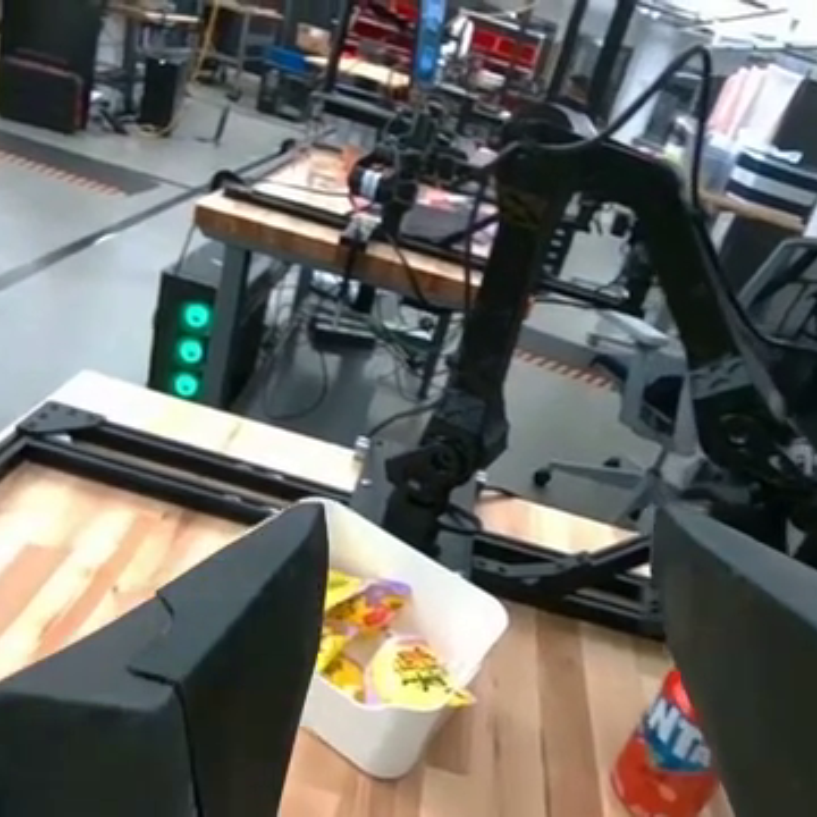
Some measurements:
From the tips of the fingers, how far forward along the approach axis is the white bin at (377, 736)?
27.7 centimetres.
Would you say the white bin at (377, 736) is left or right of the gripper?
Left.
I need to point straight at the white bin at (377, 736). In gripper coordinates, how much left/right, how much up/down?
Left 4.6 centimetres, down 30.1 centimetres.
